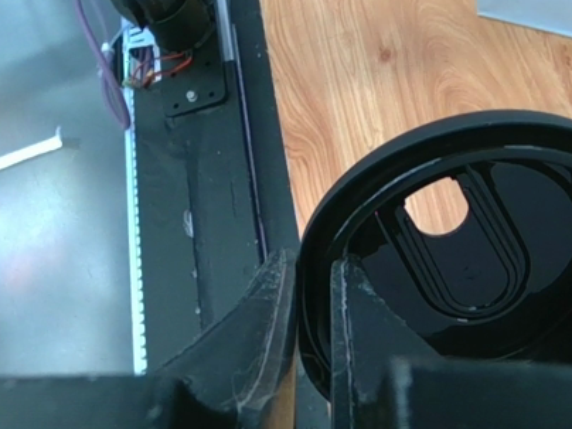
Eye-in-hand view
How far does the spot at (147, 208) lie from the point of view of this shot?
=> It's about 0.607 m away.
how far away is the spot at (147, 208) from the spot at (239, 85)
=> It's about 0.158 m.
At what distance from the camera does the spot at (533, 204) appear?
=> It's about 0.143 m away.
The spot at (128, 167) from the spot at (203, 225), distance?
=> About 0.116 m apart.
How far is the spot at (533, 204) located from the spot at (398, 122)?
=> approx 0.426 m
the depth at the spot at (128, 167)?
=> Approximately 0.635 m.
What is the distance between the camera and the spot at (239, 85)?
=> I'd estimate 0.633 m.
